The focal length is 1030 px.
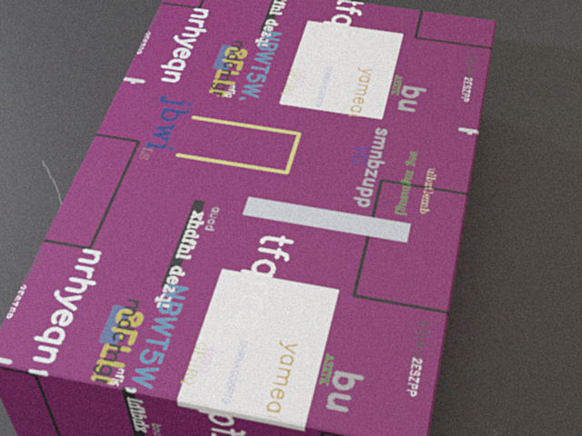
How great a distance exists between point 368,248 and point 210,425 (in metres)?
0.090

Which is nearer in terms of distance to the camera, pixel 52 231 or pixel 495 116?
pixel 52 231

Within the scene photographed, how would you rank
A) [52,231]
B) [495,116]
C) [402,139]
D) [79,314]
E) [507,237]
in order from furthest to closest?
[495,116], [507,237], [402,139], [52,231], [79,314]

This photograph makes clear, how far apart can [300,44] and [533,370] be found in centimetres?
17.6

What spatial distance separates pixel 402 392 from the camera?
0.353 m

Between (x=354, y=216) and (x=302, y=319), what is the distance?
0.172 ft

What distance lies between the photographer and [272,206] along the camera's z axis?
0.408 m

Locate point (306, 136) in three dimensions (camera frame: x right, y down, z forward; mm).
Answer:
(6, -34, 433)

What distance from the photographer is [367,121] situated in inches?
17.25

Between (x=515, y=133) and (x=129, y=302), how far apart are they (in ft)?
0.753

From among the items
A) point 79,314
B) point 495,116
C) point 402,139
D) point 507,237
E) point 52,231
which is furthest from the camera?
point 495,116

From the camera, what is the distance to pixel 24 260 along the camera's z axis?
468mm

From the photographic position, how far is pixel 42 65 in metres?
0.552

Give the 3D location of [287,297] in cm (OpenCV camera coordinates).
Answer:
(-0.1, 2.9, 38.0)

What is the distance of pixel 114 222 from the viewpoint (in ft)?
1.326

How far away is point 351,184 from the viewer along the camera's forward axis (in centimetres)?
41.5

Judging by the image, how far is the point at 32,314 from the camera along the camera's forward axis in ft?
1.236

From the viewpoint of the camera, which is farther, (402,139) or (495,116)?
(495,116)

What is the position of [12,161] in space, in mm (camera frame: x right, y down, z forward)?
(-137, -28, 507)

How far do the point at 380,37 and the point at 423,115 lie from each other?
0.175ft

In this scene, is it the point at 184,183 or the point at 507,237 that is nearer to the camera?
the point at 184,183

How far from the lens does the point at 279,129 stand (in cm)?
43.6

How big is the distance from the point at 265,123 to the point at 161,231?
0.230 ft
